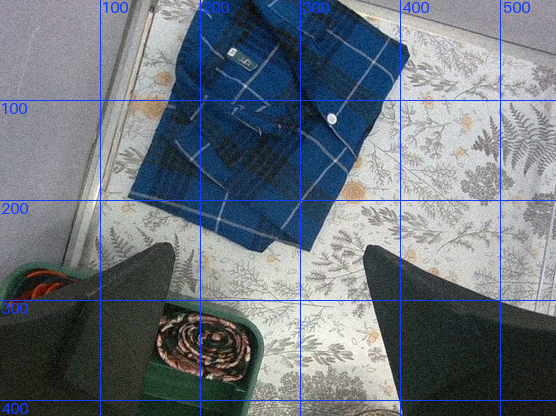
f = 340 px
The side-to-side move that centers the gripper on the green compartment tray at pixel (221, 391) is 5.4 cm to the left.
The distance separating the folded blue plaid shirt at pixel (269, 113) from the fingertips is 26.1 cm.
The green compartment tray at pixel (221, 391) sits 37.9 cm from the camera.
